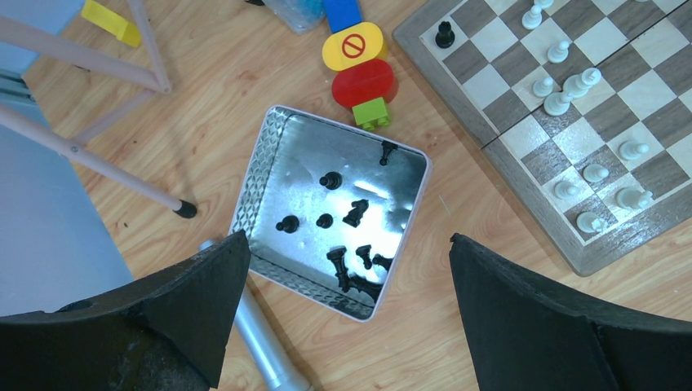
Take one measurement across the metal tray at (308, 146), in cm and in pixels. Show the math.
Actual size ≈ 17.9 cm
Edge pixels: (294, 291), (353, 128)
Size in pixels = sqrt((353 - 294)^2 + (291 - 128)^2) = 173 px
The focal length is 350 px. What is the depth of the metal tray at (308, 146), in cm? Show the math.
Distance = focal length * actual size / size in pixels = 350 * 17.9 / 173 = 36.2 cm
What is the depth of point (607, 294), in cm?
32.0
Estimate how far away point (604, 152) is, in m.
0.296
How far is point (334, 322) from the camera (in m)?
0.393
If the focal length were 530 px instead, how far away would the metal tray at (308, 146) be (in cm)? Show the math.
Distance = focal length * actual size / size in pixels = 530 * 17.9 / 173 = 54.8 cm
